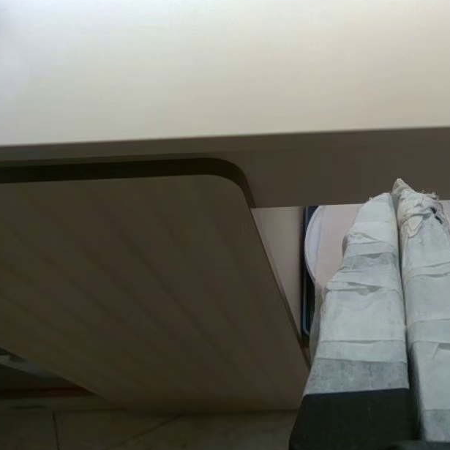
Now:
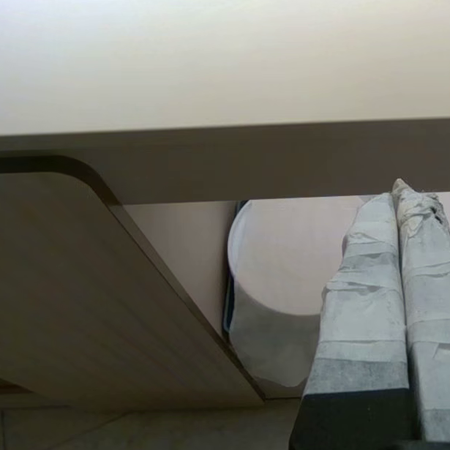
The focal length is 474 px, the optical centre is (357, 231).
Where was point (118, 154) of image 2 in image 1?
[276, 156]
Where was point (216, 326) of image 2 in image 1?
[299, 328]
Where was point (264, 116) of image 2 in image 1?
[439, 118]
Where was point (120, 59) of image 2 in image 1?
[279, 59]
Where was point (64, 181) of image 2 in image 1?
[219, 183]
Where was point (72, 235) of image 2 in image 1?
[204, 238]
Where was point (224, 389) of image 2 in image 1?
[286, 392]
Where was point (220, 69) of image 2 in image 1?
[384, 70]
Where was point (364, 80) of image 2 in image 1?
out of view
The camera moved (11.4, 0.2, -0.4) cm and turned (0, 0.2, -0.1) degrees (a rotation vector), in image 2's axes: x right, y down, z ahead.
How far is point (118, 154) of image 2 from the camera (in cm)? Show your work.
In image 1: (276, 156)
Lens distortion: small
Without the rotation = (276, 156) rotated by (0, -0.2, 0.1) degrees = (274, 156)
Disparity in x = 274 - 118 = 156 px
Pixels from centre = 274 - 357 = -83 px
Depth = (focal length * move right - pixels from centre * move ahead) / disparity = (474 * 11.4 - (-83) * (-0.4)) / 156 = (5403.6 - 33.2) / 156 = 5370.4 / 156 = 34.4 cm
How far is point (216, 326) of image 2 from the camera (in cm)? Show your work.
In image 1: (299, 328)
Lens distortion: small
Without the rotation = (299, 328) rotated by (0, -0.2, 0.1) degrees = (297, 328)
Disparity in x = 297 - 216 = 81 px
Pixels from centre = 297 - 357 = -60 px
Depth = (focal length * move right - pixels from centre * move ahead) / disparity = (474 * 11.4 - (-60) * (-0.4)) / 81 = (5403.6 - 24) / 81 = 5379.6 / 81 = 66.4 cm
